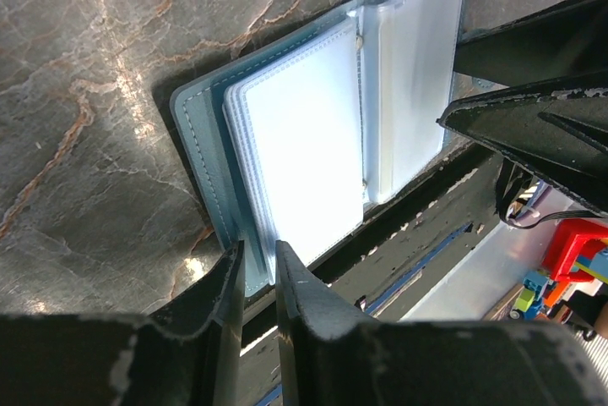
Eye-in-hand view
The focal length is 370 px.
How far apart are the jaw tips and the card holder at pixel (306, 144)?
Options: 11cm | 3cm | 5cm | 7cm
5cm
